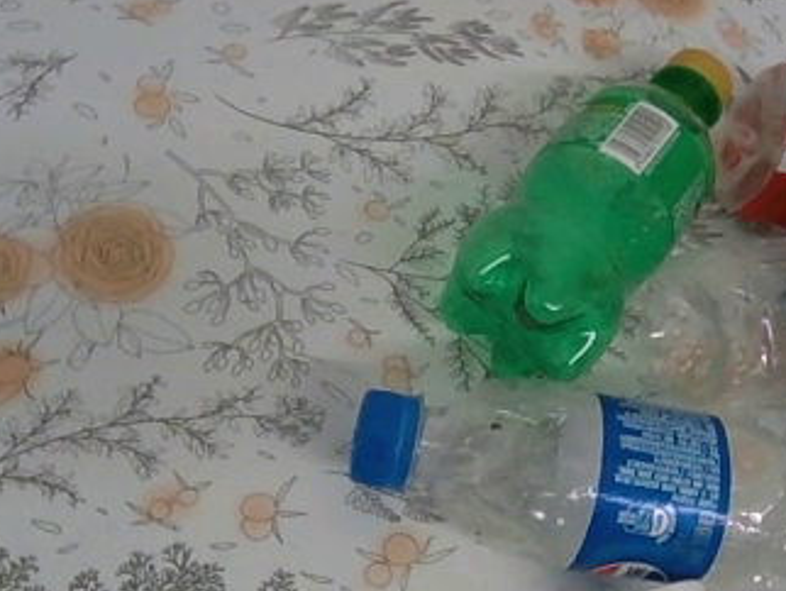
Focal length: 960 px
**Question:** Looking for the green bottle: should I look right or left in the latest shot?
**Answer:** right

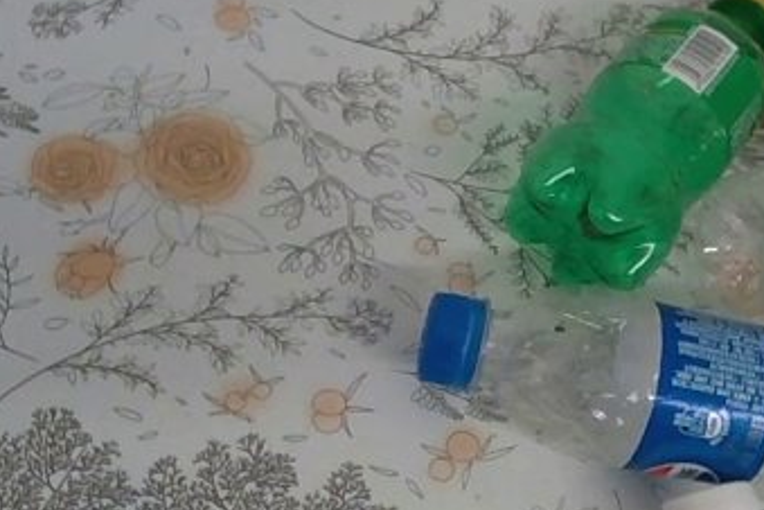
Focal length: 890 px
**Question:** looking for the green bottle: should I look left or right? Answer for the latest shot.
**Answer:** right

